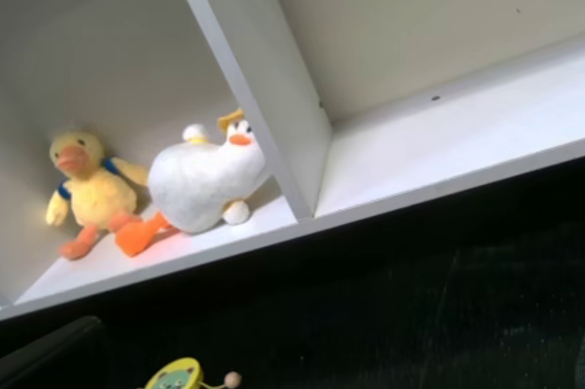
1. If the white goose plush at (205, 176) and the yellow duck plush at (95, 192) were packed in a box in reverse order from how the photo shows them, which side would the white goose plush at (205, 176) be on, right or left?
Left.
2. Would choosing the yellow duck plush at (95, 192) be an error if the request was for whichever of the yellow duck plush at (95, 192) and the white goose plush at (205, 176) is further left in the image?
No.
